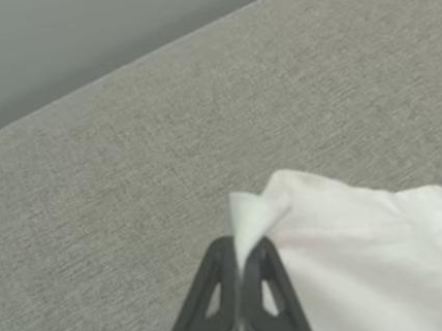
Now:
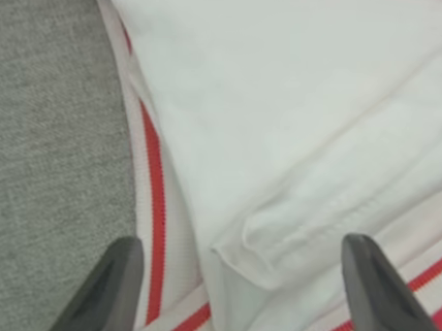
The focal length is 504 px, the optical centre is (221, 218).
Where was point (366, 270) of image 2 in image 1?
on the gripper
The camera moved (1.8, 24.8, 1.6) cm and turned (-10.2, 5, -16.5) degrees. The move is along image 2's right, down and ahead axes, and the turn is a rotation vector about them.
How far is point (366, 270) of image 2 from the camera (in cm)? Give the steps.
In image 1: it moves with the camera, so can't triangulate
Depth by eye ≈ 9.6 cm
